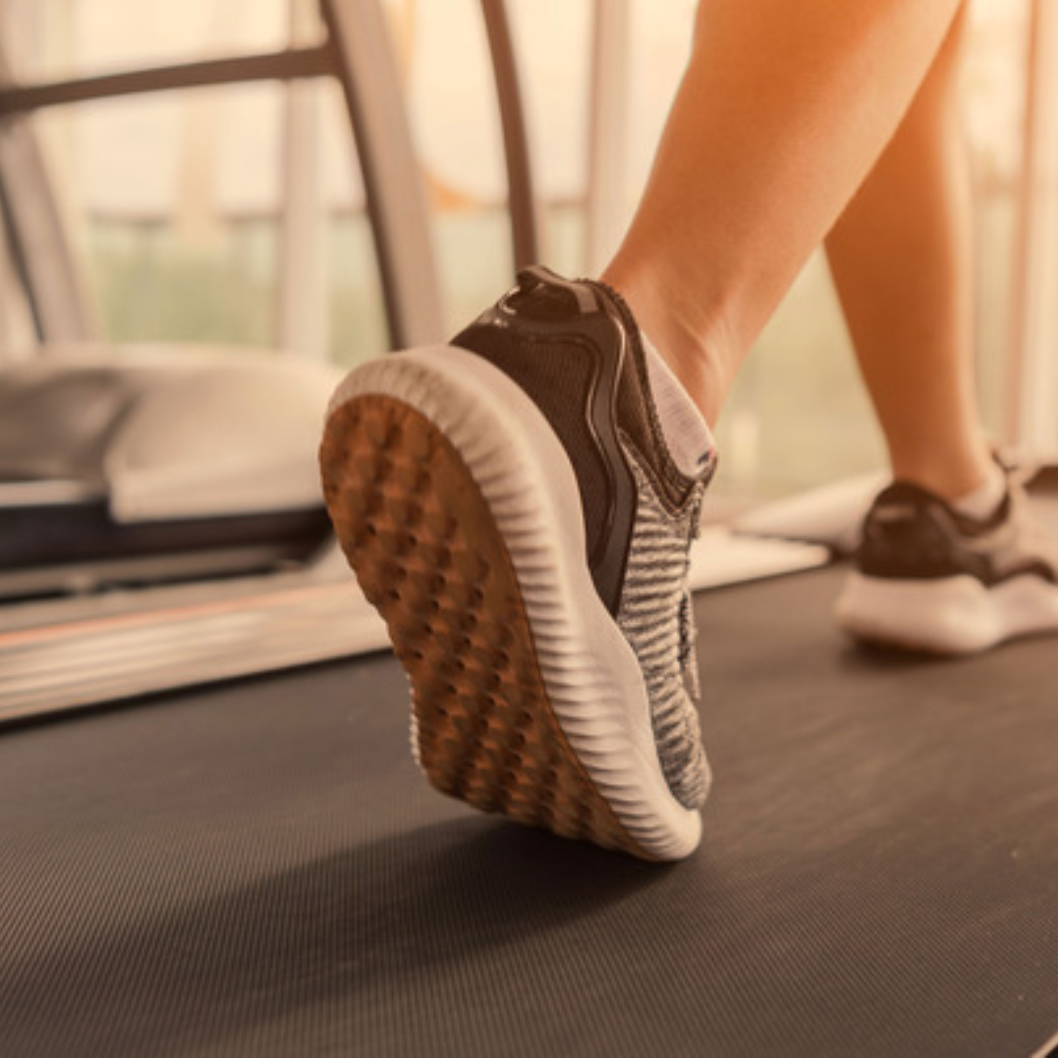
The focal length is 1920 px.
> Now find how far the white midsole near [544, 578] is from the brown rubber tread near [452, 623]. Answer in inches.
Roughly 2.1 inches in a straight line.
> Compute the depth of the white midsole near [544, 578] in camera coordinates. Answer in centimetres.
77.8 centimetres or so.
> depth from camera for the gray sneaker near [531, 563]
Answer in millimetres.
Roughly 775 millimetres from the viewpoint.
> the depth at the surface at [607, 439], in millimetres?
The camera is 817 millimetres from the surface at [607, 439].
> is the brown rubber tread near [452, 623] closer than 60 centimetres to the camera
no
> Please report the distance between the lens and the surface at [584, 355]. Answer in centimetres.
About 81.5 centimetres.
